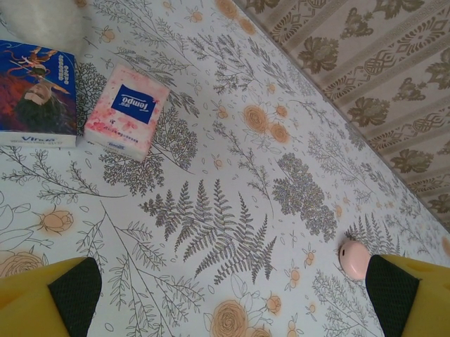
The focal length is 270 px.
Turn the photo upside down with a half-turn. Is the pink tissue packet @ (121, 124) then to the left or right of the pink earbud @ (354, 253)?
right

Suppose the pink earbud @ (354, 253) is dragged straight away from the pink tissue packet @ (121, 124). Which way does it move in the camera's view, right or left?
right

